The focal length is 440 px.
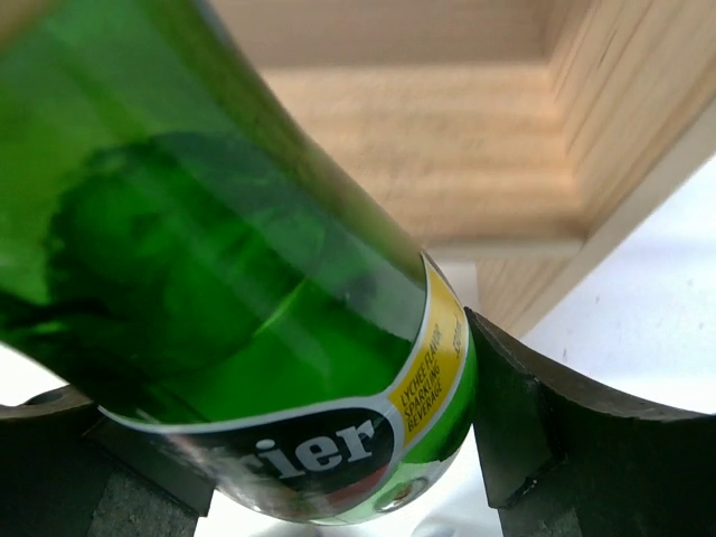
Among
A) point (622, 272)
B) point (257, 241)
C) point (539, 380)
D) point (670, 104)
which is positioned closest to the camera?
point (257, 241)

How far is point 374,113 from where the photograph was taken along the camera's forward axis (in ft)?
0.705

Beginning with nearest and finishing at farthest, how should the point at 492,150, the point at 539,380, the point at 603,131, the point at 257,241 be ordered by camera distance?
the point at 257,241
the point at 539,380
the point at 603,131
the point at 492,150

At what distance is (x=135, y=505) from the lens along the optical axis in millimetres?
80

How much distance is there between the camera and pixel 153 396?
0.063 metres

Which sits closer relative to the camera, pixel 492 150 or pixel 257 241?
pixel 257 241

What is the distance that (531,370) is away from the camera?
9.1 centimetres

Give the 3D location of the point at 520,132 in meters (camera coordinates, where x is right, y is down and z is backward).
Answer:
(0.072, -0.063, -0.206)

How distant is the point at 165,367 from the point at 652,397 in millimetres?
405

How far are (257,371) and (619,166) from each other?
6.02 inches

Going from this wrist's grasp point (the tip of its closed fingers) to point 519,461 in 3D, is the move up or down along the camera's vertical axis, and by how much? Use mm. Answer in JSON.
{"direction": "down", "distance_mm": 21}

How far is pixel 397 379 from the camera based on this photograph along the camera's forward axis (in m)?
0.077

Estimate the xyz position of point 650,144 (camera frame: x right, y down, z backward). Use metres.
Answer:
(0.093, -0.040, -0.142)

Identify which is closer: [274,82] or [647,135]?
[647,135]

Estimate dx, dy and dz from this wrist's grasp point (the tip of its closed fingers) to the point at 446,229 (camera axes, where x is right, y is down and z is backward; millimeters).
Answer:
(39, -34, -38)

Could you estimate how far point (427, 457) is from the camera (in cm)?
9.3

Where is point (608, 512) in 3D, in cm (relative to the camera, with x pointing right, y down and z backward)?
(3.4, 3.4, -6.1)

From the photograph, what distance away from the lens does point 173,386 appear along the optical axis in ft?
0.203

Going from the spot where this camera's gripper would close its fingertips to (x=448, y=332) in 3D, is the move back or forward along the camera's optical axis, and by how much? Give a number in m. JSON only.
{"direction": "back", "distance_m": 0.057}

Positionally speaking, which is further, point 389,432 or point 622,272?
point 622,272

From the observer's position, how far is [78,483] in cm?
6.5

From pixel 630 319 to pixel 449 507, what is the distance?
22.3 cm

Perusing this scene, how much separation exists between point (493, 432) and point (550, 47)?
0.618 ft

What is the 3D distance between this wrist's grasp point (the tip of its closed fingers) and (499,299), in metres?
0.204

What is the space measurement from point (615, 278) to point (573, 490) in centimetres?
38.8

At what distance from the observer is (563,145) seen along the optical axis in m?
0.199

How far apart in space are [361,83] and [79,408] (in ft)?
0.651
